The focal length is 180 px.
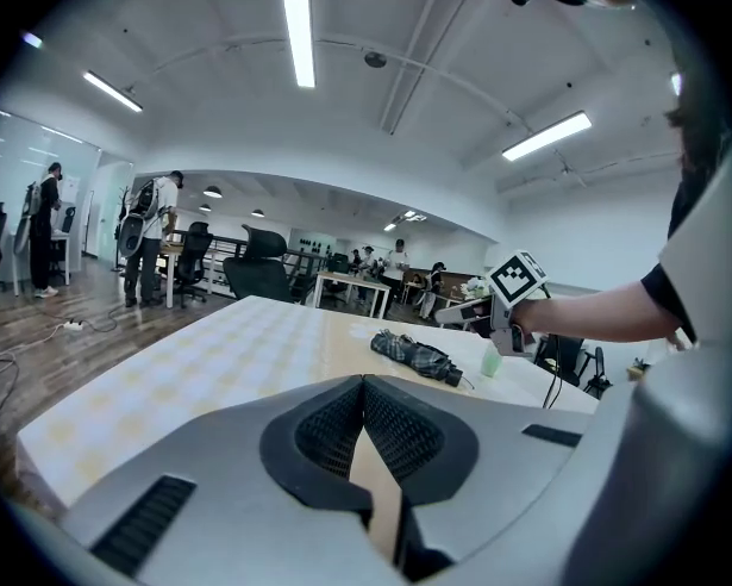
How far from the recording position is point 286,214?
467.6 cm

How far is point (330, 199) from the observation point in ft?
15.534

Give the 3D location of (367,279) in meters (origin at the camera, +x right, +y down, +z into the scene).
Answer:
(0.023, -0.263, 3.428)

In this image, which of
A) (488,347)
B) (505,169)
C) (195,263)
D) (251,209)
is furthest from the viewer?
(251,209)

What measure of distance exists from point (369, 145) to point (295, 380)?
12.270 feet

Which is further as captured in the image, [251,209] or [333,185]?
[251,209]

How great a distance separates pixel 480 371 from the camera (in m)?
0.499

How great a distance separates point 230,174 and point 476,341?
14.495 feet

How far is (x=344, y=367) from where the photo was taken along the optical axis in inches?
15.56

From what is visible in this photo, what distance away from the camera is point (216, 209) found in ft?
13.774

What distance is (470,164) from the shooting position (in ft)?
9.439

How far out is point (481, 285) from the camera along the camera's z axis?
20.20 inches

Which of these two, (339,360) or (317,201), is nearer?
(339,360)

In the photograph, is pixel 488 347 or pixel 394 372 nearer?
pixel 394 372

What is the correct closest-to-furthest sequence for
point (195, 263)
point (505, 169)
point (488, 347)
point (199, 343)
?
point (199, 343) → point (488, 347) → point (195, 263) → point (505, 169)

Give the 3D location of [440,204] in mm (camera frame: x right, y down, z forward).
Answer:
(1463, -1719, 3153)

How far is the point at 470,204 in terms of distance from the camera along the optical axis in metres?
3.260

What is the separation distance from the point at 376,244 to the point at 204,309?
4.458 metres

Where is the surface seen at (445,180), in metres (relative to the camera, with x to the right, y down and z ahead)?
(1.604, -2.240, 3.090)

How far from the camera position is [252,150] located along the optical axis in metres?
2.384

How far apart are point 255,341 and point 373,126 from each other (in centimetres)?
393.9

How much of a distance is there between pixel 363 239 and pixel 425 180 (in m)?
2.539

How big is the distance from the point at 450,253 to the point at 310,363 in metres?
5.462
